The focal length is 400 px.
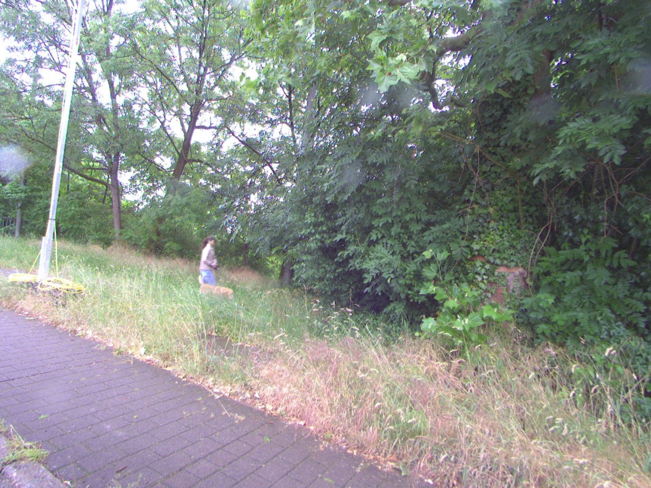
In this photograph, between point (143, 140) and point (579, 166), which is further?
point (143, 140)

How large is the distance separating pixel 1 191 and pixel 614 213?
19777mm

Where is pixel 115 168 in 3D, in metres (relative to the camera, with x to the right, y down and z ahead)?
(-7.74, -2.70, 14.50)

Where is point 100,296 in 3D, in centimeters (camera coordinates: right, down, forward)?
(-330, 74, 571)

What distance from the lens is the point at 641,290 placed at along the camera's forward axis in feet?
12.3

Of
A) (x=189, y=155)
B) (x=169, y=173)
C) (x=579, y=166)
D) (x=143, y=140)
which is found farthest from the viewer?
(x=169, y=173)

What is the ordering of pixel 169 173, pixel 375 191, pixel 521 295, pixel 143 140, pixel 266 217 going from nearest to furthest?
pixel 521 295, pixel 375 191, pixel 266 217, pixel 143 140, pixel 169 173

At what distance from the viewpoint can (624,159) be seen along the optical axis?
298 cm

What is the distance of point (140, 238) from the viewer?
15.5 metres

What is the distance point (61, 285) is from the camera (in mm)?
5423

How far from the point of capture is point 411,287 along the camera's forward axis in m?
4.60

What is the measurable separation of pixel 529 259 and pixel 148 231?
1312 centimetres

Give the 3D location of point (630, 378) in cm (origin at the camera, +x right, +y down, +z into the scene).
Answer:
(242, 104, 331)

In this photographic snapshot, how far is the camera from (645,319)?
3.58 metres

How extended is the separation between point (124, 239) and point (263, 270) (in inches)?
245

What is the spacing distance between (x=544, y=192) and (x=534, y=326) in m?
1.30

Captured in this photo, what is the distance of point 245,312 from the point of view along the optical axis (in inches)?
259

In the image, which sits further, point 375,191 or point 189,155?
point 189,155

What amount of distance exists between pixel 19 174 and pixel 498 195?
20.2m

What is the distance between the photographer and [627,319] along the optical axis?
3.65 m

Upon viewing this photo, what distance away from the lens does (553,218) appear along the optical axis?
172 inches

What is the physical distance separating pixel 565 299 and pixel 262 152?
3.63 metres

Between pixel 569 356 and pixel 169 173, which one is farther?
pixel 169 173
